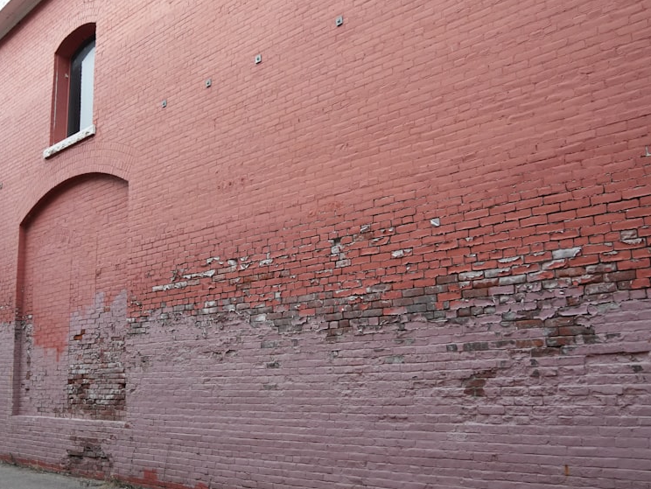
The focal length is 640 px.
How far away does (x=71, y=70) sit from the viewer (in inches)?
416

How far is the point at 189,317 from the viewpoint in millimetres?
7098

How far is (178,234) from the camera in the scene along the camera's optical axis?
24.4ft

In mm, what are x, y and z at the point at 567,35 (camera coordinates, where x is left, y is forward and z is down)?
(-1827, 4896, -1583)

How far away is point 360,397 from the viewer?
5.51 metres

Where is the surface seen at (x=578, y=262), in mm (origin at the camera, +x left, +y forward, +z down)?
(-1781, 4566, 129)

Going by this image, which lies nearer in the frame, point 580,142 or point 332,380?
point 580,142

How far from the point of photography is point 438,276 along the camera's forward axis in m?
5.21

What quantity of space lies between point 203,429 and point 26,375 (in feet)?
15.4

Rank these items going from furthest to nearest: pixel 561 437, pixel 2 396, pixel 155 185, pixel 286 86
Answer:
pixel 2 396
pixel 155 185
pixel 286 86
pixel 561 437

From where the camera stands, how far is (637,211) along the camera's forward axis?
438 cm

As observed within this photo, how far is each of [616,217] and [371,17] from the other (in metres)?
2.98

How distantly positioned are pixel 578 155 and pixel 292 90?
3039 millimetres

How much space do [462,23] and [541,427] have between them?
331cm

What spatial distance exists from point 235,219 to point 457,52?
2.85 metres

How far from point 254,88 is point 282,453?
3.83m

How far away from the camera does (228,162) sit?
7048mm

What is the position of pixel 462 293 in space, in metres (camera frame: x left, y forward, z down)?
(-1.07, 5.05, 0.39)

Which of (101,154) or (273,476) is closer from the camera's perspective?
(273,476)

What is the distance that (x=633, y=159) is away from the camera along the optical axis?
14.6 ft

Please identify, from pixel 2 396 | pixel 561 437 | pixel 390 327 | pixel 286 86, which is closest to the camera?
pixel 561 437

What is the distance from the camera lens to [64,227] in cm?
962

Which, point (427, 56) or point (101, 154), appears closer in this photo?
point (427, 56)
